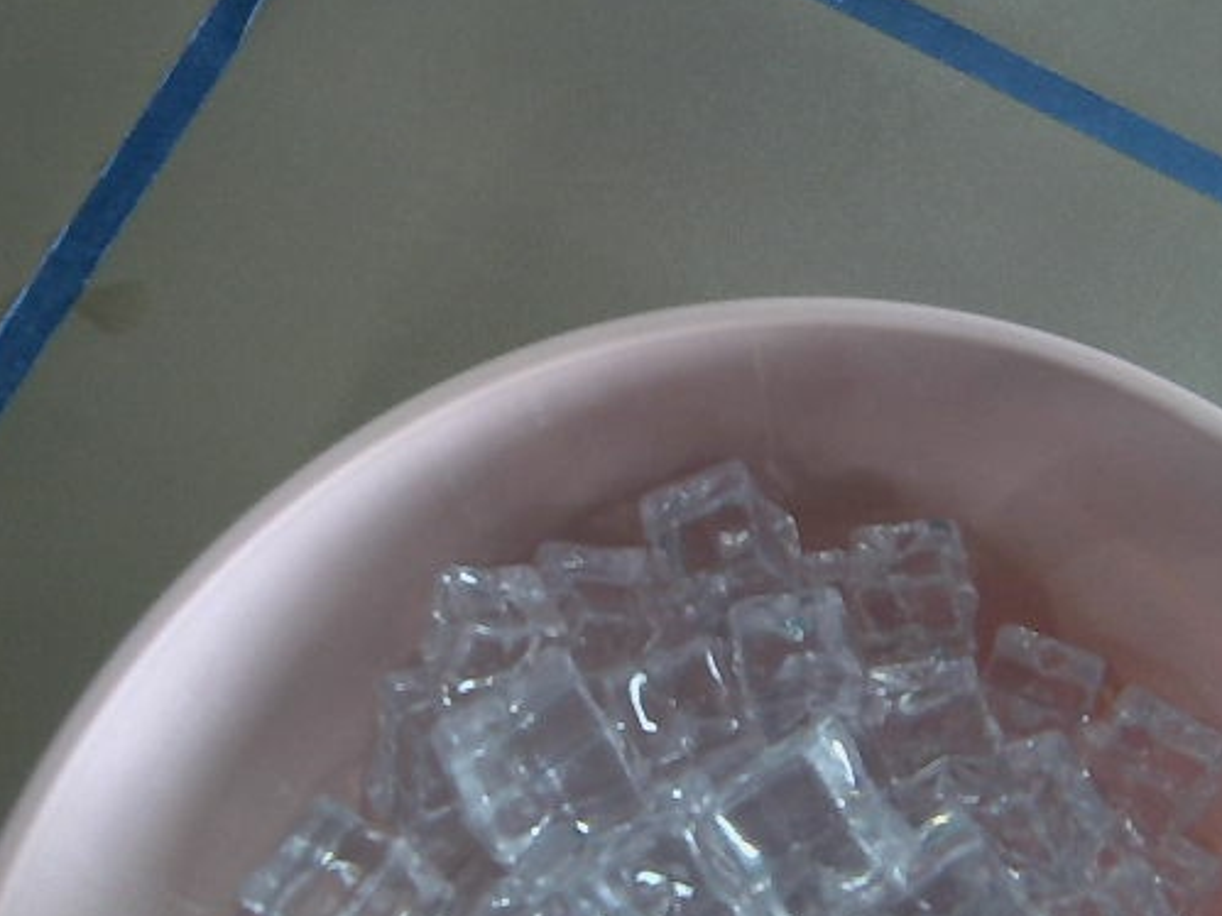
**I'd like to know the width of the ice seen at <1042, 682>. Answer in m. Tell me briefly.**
My estimate is 0.018 m.

